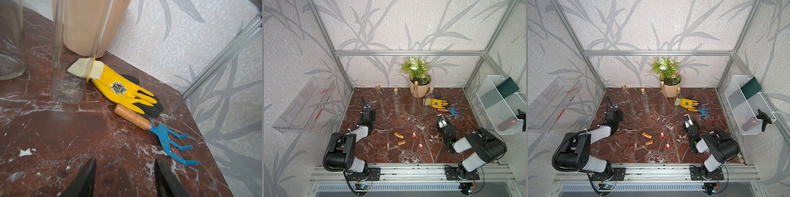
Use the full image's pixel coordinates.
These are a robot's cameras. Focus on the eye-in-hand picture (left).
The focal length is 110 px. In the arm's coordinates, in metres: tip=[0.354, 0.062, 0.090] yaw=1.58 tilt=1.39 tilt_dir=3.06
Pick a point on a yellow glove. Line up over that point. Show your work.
Yellow glove: pixel (121, 85)
Spot straight below the gripper: (98, 191)
Offset right in the image ≈ 0.012 m
Offset up in the image ≈ 0.203 m
Image right, in the arm's axes = (cos(yaw), sin(yaw)) = (cos(1.58), sin(1.58)) = (-0.009, 1.000)
Image up, in the arm's axes = (-sin(yaw), cos(yaw)) = (-1.000, -0.009)
Move = offset right * image right + offset up * image up = 0.012 * (-0.009, 1.000) + 0.203 * (-1.000, -0.009) = (-0.203, 0.010) m
Goal = tip + move = (0.354, 0.062) + (-0.203, 0.010) = (0.151, 0.072) m
Distance to move = sqrt((-0.203)^2 + 0.010^2) = 0.203 m
Already lined up (within 0.02 m)? 0.203 >= 0.02, so no
